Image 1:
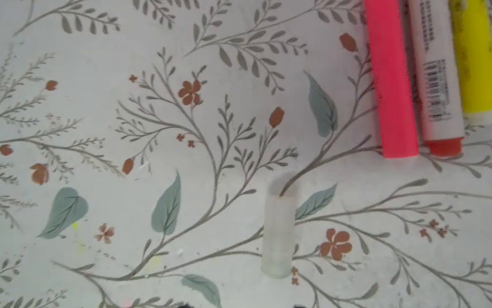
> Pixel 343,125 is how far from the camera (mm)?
162 millimeters
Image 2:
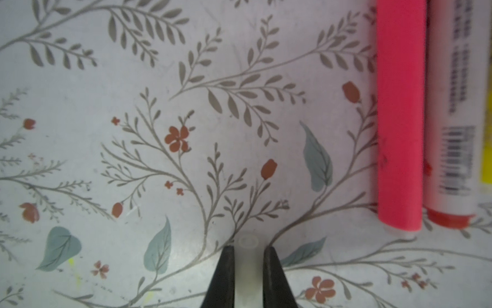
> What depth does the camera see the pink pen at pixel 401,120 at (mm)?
73 millimeters
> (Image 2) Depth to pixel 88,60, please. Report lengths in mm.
90 millimeters
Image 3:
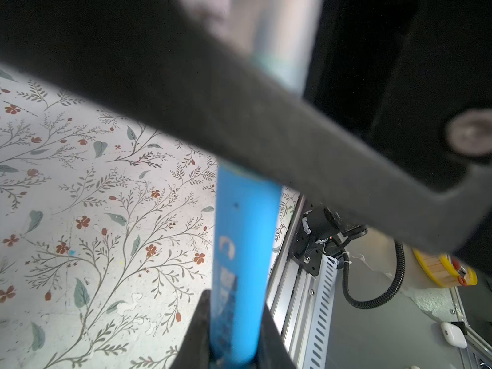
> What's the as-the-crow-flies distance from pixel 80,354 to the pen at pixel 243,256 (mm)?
283 millimeters
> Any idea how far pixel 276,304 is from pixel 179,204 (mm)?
230 millimeters
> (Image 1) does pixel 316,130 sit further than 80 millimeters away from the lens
yes
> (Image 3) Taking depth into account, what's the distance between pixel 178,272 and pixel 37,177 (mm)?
227 millimeters
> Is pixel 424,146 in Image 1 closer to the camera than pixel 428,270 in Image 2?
no
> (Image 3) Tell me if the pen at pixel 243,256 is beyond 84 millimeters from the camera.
no
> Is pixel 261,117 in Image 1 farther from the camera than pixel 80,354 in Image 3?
no
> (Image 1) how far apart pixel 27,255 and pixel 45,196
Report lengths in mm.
34 millimeters
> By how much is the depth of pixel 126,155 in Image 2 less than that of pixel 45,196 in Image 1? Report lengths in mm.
82 millimeters
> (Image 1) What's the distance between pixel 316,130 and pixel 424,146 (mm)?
53 millimeters
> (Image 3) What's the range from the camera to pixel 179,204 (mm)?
351 millimeters
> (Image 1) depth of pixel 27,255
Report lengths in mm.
181 millimeters
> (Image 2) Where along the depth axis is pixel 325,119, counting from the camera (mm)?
86 millimeters
